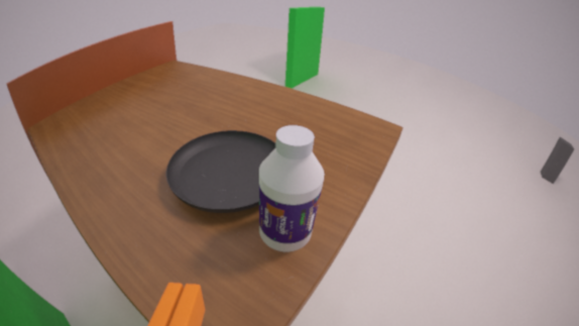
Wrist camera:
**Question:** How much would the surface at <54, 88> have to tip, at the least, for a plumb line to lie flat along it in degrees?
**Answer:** Approximately 0°

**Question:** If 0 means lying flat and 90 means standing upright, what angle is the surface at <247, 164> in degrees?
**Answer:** Approximately 0°

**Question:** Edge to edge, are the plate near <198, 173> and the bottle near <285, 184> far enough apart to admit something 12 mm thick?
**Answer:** Nope

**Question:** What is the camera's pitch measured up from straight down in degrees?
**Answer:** Approximately 52°

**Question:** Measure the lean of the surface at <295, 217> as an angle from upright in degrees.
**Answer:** Approximately 0°

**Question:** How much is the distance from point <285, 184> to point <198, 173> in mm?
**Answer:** Approximately 177 mm

